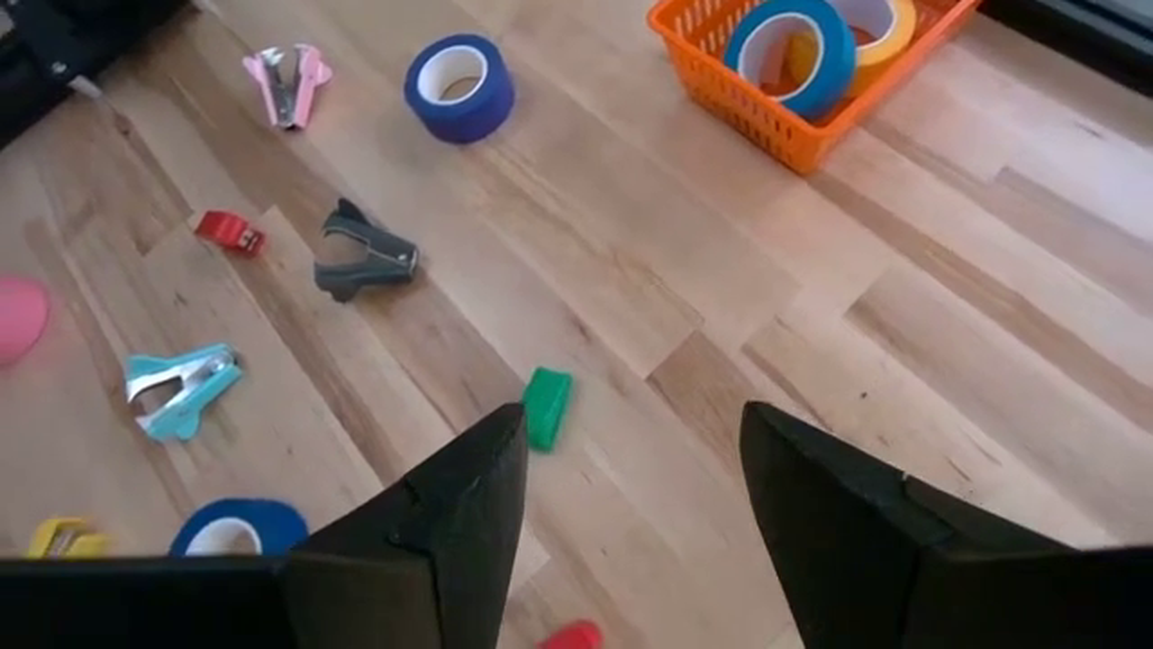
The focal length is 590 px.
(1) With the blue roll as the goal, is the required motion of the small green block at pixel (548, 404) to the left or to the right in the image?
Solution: Right.
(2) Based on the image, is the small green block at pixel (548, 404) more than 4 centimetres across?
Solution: Nope.
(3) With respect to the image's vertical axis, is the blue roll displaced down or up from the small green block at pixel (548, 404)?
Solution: Up.
